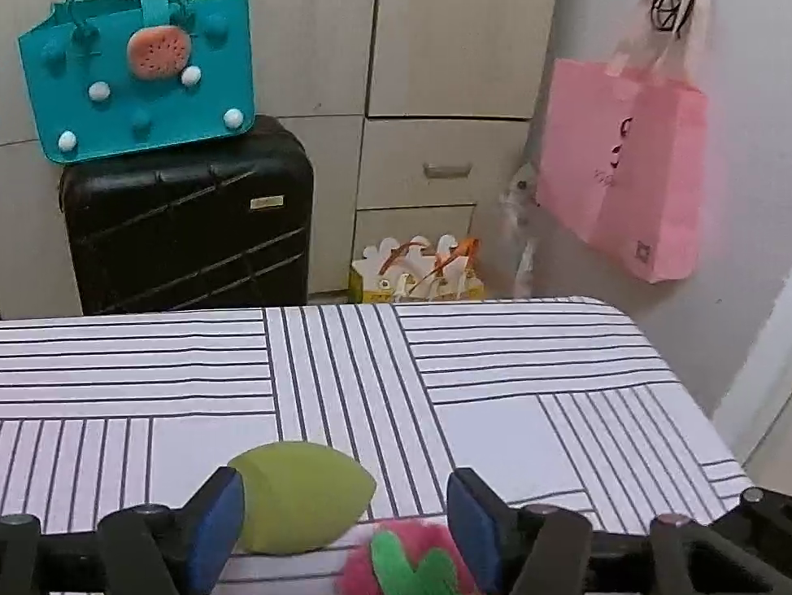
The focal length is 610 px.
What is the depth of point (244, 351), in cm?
29.8
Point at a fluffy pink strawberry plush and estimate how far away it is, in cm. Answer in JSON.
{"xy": [405, 584], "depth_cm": 16.8}
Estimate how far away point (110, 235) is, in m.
0.774
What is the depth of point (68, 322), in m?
0.299
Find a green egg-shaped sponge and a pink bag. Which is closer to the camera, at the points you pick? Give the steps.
Green egg-shaped sponge: pixel (306, 492), depth ≈ 20.1 cm
Pink bag: pixel (622, 161), depth ≈ 76.1 cm
Depths: 20.1 < 76.1
Closer to the camera: green egg-shaped sponge
